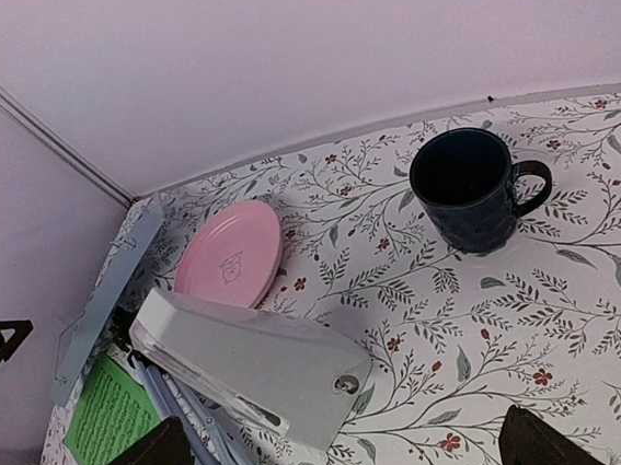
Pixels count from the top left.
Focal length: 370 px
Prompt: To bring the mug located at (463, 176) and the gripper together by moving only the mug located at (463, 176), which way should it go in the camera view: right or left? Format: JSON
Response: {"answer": "left"}

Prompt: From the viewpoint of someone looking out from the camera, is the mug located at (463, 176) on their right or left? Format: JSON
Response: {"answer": "right"}

